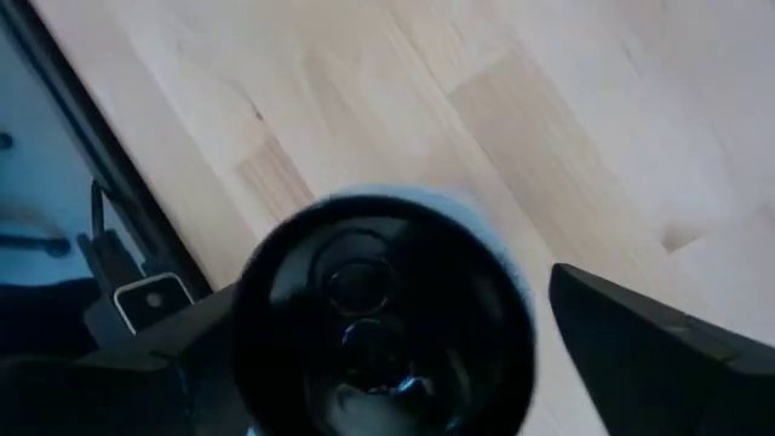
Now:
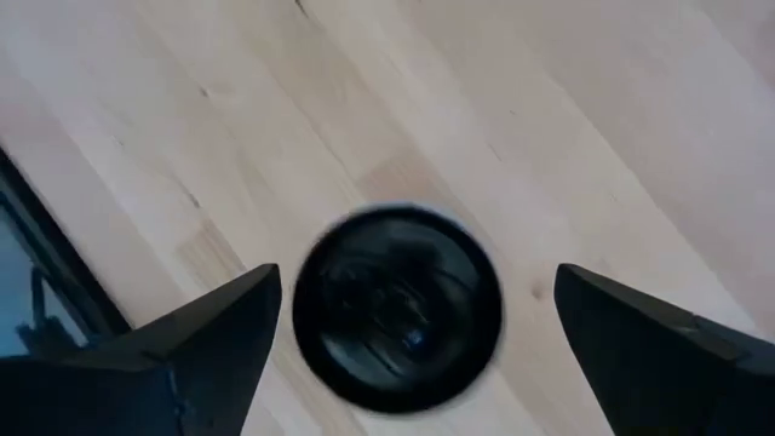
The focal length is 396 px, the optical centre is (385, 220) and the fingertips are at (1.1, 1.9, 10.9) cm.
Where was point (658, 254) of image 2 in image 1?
out of view
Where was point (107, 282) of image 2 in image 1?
[162, 198]
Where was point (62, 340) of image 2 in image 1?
[120, 256]
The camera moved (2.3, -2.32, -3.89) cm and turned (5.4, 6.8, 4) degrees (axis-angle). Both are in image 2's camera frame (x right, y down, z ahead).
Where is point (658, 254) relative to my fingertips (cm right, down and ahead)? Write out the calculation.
In image 1: out of view, so can't triangulate
Depth ≈ 24.1 cm
Right of the camera ≈ 16.8 cm
Down from the camera ≈ 2.1 cm
From the fingertips = (right, down, depth) − fingertips = (16.8, 2.1, 24.1) − (1.1, 1.9, 10.9) = (15.7, 0.2, 13.2) cm
Would the fingertips close on that exact spot? no
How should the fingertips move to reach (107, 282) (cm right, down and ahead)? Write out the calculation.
In image 1: (162, 198)
Lens distortion: small
Without the rotation = (162, 198) rotated by (-5.4, -6.8, -4) degrees = (95, 254)
Disparity in y = 254 − 282 = -28 px
Pixels from centre = 254 − 220 = 34 px
Depth = (focal length × move down − pixels from centre × move ahead) / disparity = (396 × (-2.32) − 34 × (-3.89)) / (-28) = (-918.72 − (-132.26)) / (-28) = -786.46 / (-28) = 28.1 cm
Right of the camera ≈ -20.0 cm
Down from the camera ≈ 4.5 cm
From the fingertips = (right, down, depth) − fingertips = (-20.0, 4.5, 28.1) − (1.1, 1.9, 10.9) = (-21.1, 2.6, 17.2) cm
Would the fingertips close on that exact spot? no
